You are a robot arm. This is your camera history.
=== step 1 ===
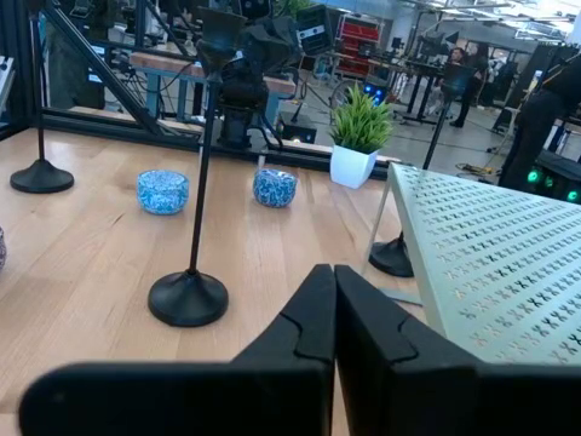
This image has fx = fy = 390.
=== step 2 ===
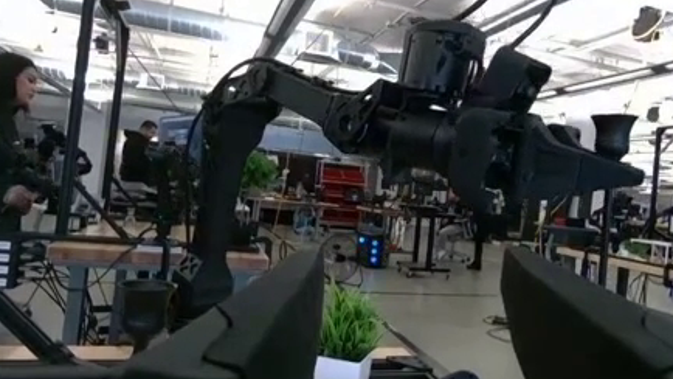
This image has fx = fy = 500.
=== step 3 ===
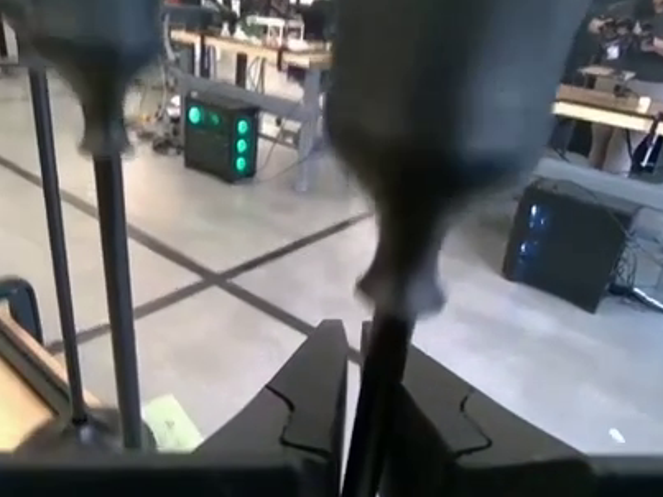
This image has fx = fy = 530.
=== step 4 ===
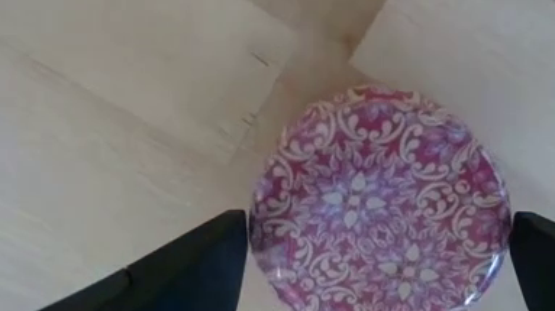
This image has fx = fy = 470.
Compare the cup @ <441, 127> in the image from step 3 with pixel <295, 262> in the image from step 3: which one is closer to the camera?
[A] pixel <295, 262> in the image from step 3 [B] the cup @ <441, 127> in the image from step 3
B
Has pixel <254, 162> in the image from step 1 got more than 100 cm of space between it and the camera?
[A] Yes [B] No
B
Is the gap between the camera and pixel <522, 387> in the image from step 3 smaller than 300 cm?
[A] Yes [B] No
A
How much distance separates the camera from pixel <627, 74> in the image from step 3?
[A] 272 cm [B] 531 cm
A
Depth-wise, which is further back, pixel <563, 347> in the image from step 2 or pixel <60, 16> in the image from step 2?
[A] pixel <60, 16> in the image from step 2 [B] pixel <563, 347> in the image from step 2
A
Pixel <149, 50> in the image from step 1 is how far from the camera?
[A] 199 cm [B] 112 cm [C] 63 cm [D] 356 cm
A
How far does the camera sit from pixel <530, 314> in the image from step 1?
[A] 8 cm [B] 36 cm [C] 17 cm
C
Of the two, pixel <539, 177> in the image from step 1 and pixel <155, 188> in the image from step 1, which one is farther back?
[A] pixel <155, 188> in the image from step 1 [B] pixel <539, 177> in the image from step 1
B
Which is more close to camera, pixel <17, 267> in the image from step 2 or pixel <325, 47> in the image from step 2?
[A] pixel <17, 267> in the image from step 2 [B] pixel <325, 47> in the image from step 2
A
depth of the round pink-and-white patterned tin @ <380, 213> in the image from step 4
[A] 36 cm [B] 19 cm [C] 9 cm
C
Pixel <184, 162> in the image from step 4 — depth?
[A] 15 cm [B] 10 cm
A
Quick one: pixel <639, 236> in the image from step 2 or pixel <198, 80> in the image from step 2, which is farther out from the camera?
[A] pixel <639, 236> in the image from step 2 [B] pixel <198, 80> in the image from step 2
B
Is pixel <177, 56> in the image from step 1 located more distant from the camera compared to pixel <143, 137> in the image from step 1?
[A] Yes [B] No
A
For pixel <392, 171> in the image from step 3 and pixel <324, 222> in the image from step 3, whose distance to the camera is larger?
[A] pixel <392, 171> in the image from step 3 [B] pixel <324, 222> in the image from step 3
B
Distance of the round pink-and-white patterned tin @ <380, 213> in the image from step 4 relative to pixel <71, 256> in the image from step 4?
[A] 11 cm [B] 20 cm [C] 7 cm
A
